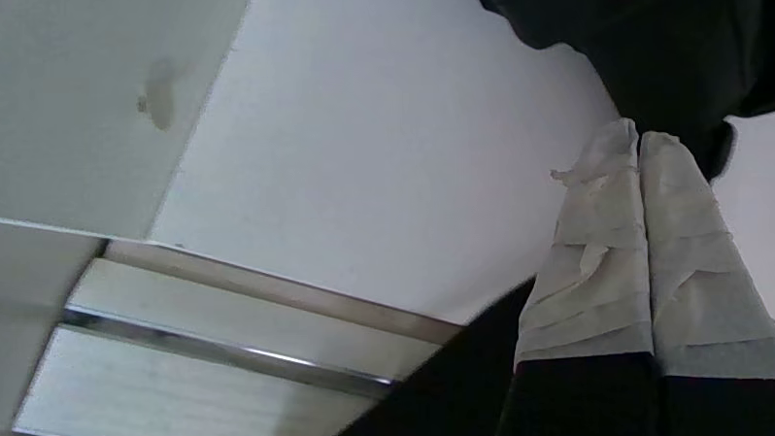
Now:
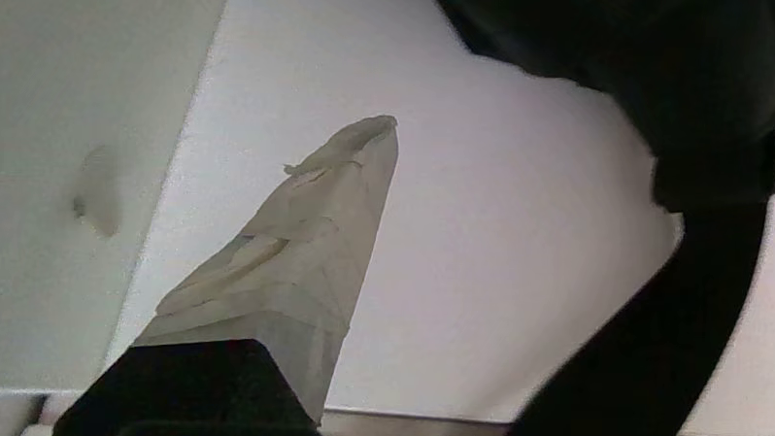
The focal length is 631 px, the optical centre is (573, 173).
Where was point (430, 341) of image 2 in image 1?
[412, 249]
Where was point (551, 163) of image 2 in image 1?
[541, 115]
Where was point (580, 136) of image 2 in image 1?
[571, 95]
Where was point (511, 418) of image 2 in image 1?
[464, 322]
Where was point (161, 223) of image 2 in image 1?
[207, 119]
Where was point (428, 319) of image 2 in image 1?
[413, 232]
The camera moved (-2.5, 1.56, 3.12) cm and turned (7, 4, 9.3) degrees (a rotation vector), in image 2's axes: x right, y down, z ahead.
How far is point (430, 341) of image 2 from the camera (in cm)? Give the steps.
In image 1: (412, 249)
Lens distortion: small
Without the rotation = (412, 249) rotated by (-7, -4, -9.3) degrees = (381, 361)
Disparity in x = 381 - 430 = -49 px
Pixels from centre = 381 - 573 = -192 px
Depth = (focal length * move right - pixels from centre * move ahead) / disparity = (631 * (-2.5) - (-192) * 3.12) / (-49) = (-1577.5 - (-599.04)) / (-49) = -978.46 / (-49) = 20.0 cm
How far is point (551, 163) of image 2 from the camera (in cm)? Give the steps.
In image 1: (541, 115)
Lens distortion: small
Without the rotation = (541, 115) rotated by (-7, -4, -9.3) degrees = (494, 201)
Disparity in x = 494 - 551 = -57 px
Pixels from centre = 494 - 573 = -79 px
Depth = (focal length * move right - pixels from centre * move ahead) / disparity = (631 * (-2.5) - (-79) * 3.12) / (-57) = (-1577.5 - (-246.48)) / (-57) = -1331.02 / (-57) = 23.4 cm
